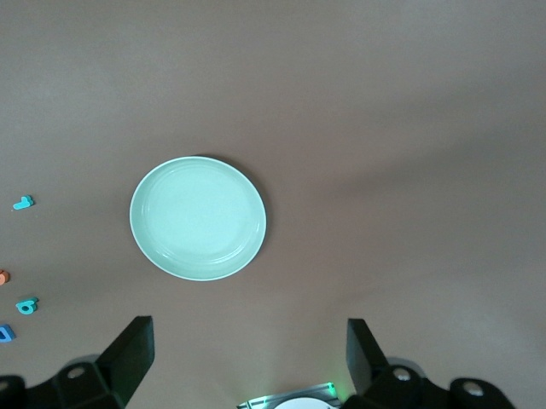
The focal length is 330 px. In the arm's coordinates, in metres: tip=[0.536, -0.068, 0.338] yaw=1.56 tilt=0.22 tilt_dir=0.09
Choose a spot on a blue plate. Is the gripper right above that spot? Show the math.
Blue plate: at (198, 212)
Where the gripper would land: (259, 171)
Offset right in the picture ≈ -0.093 m
Offset up in the picture ≈ -0.061 m
Picture right, in the arm's axes = (cos(yaw), sin(yaw)) = (cos(1.56), sin(1.56)) = (0.011, 1.000)
Picture up, in the arm's axes = (-sin(yaw), cos(yaw)) = (-1.000, 0.011)
Move = offset right · picture right + offset up · picture up = -0.093 · (0.011, 1.000) + (-0.061) · (-1.000, 0.011) = (0.060, -0.094) m
New position = tip + move = (0.536, -0.068) + (0.060, -0.094) = (0.596, -0.162) m
Length of the move = √(0.060² + (-0.094)²) = 0.112 m
Lined up (within 0.02 m)? 0.112 ≥ 0.02, so no
